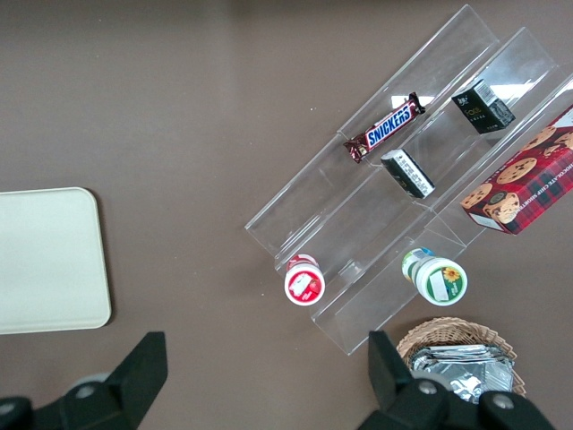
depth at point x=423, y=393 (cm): 9.7
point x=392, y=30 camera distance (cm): 59.2
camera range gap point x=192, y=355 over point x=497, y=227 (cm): 25.0
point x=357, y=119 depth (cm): 60.1
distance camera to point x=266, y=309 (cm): 64.0
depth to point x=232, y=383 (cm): 65.6
